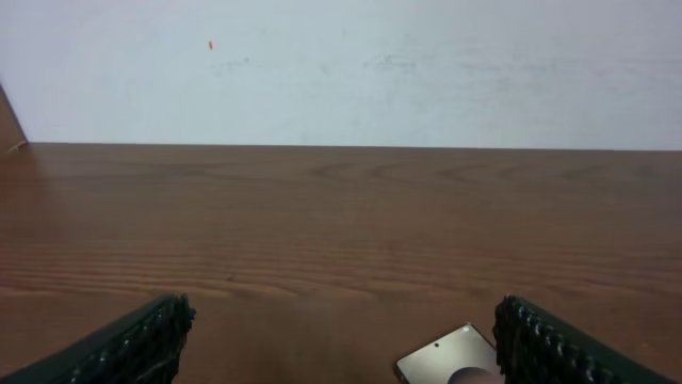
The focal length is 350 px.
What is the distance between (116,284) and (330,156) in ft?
1.161

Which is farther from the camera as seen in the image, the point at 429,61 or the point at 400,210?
the point at 429,61

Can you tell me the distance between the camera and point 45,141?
60.3cm

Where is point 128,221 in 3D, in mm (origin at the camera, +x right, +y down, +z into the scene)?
(-257, 34, 410)

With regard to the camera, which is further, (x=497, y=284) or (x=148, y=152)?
(x=148, y=152)

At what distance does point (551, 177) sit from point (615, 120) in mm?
207

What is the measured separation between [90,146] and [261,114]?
0.995 feet

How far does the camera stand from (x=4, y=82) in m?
0.552

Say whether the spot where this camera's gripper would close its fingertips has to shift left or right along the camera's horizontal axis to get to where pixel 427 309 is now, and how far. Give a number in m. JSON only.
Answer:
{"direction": "right", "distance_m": 0.076}

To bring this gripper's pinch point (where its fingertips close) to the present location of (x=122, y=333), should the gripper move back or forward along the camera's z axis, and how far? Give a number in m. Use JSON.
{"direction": "back", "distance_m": 0.022}

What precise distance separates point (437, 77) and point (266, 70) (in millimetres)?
276

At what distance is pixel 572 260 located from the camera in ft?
1.206

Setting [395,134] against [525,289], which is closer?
[525,289]

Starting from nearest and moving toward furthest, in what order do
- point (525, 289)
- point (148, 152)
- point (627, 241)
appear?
1. point (525, 289)
2. point (627, 241)
3. point (148, 152)

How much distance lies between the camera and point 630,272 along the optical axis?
35.3 centimetres

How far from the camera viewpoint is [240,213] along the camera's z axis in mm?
429

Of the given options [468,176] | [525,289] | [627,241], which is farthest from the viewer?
[468,176]

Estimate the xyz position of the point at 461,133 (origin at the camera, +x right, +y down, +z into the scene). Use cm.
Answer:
(21.0, -10.5, 61.6)

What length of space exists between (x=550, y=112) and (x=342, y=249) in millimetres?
470

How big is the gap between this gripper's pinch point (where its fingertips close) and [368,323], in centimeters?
21.5

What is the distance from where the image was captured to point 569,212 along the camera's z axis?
17.63 inches

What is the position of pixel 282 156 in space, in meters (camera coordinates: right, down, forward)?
(-0.101, -0.061, 0.577)

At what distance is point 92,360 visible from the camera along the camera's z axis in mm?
65

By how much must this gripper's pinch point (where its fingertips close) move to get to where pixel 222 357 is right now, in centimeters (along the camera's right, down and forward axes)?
(-9.2, 9.3, 16.8)

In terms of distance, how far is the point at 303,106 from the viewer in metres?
0.583

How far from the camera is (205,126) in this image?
23.48 inches

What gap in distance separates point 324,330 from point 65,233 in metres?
0.324
